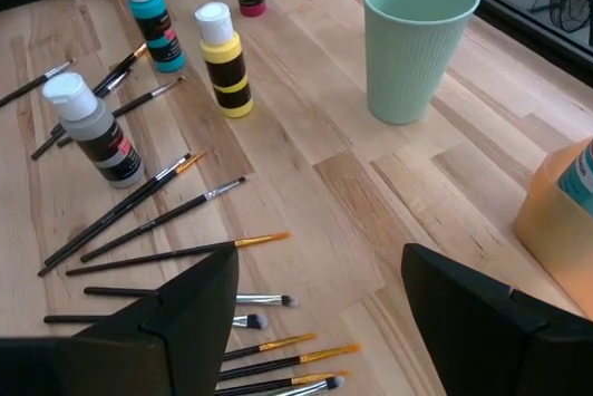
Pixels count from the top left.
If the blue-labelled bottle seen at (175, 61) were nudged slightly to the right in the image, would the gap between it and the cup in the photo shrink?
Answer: yes
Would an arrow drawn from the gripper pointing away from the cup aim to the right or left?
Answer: left
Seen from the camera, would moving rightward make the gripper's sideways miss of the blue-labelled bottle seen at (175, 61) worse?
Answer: yes
